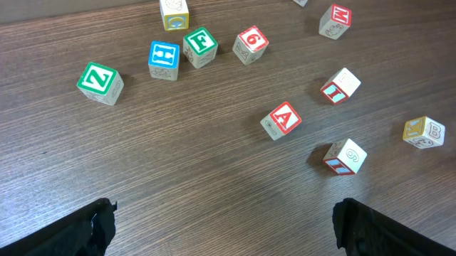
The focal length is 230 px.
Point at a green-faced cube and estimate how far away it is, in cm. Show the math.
Pixel: (200, 43)
Endpoints: (189, 33), (210, 60)
Span in pixels = √((210 - 189)² + (60 - 33)²) = 34 px
Actual span ≈ 3.7 cm
Distance = focal length × actual span / span in pixels = 230 × 3.7 / 34 = 25.0 cm
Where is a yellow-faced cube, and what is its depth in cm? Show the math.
Pixel: (176, 18)
Endpoints: (162, 15), (188, 15)
Span in pixels = 188 - 162 = 26 px
Actual span ≈ 3.0 cm
Distance = focal length × actual span / span in pixels = 230 × 3.0 / 26 = 26.5 cm
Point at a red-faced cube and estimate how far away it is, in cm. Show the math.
Pixel: (251, 43)
Endpoints: (237, 55), (263, 35)
Span in pixels = √((263 - 237)² + (55 - 35)²) = 33 px
Actual span ≈ 4.0 cm
Distance = focal length × actual span / span in pixels = 230 × 4.0 / 33 = 27.9 cm
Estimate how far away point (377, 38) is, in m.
0.358
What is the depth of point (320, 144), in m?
0.290
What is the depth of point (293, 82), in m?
0.306
